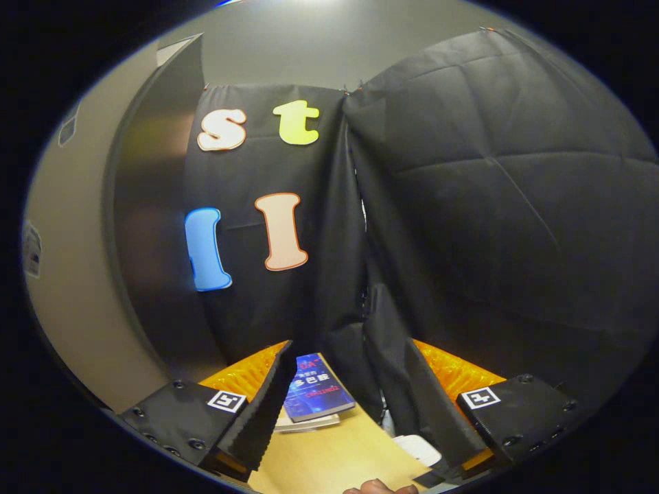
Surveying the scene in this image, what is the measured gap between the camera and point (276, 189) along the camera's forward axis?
0.702 m

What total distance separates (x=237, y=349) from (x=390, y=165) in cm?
84.0

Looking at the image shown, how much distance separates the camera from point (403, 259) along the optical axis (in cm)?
58.5

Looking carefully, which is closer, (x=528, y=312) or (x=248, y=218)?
(x=528, y=312)

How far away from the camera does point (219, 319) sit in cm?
63.2

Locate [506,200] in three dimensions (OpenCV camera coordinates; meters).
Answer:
(0.319, -0.100, 0.299)

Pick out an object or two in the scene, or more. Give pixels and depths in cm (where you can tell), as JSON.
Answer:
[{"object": "blue book", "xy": [314, 398], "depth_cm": 38.9}, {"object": "black cloth wall", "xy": [499, 206], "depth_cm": 31.5}, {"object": "wooden table", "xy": [333, 460]}]

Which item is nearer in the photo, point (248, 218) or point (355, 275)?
point (248, 218)

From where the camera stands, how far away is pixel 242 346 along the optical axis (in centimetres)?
67.0

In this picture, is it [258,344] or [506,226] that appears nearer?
[506,226]

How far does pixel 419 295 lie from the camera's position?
0.545 meters

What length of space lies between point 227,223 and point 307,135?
18.05 inches

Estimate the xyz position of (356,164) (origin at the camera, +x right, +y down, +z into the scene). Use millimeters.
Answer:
(89, -324, 711)

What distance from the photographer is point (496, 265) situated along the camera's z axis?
0.338 metres

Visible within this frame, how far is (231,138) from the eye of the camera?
0.607 meters

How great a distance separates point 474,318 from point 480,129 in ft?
1.537

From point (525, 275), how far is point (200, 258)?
786mm

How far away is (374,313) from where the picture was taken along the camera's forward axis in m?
0.714
